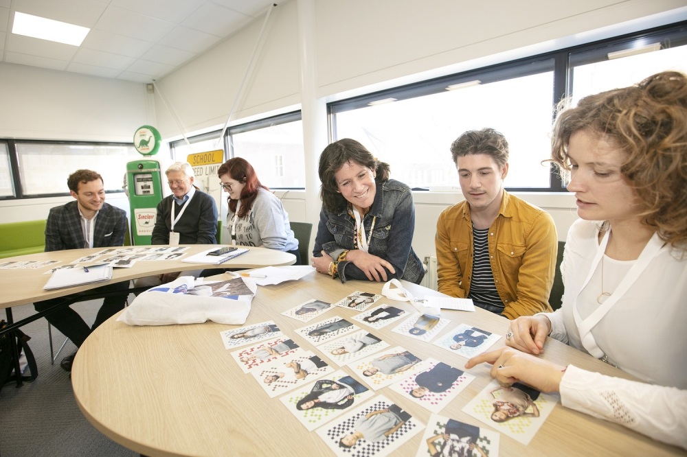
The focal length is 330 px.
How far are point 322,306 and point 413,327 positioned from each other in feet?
1.17

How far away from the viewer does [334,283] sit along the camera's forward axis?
1.52m

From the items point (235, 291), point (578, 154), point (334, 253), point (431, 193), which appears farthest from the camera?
point (431, 193)

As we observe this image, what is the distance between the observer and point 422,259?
9.75ft

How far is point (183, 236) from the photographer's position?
121 inches

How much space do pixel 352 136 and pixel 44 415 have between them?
3243 mm

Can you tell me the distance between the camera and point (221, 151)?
4.70 metres

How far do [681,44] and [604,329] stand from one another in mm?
2084

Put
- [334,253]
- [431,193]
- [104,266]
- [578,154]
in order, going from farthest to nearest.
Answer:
[431,193] → [104,266] → [334,253] → [578,154]

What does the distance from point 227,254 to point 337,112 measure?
87.3 inches

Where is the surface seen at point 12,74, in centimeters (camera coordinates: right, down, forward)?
(-475, -222, 481)

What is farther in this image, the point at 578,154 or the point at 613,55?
the point at 613,55

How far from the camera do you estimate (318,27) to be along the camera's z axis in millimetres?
3348

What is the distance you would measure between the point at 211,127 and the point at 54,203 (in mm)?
2761

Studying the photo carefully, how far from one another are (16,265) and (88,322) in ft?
3.66

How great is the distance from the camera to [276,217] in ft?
8.70

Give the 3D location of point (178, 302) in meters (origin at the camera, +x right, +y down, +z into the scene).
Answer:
(-0.58, 0.26, 1.17)

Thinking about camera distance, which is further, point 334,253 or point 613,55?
point 613,55

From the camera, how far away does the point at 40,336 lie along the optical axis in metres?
2.90

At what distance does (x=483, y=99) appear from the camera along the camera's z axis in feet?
8.77

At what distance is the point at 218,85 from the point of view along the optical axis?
15.6 ft

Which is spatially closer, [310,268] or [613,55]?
[310,268]

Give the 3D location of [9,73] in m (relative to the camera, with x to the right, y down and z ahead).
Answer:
(-4.78, -2.21, 4.78)
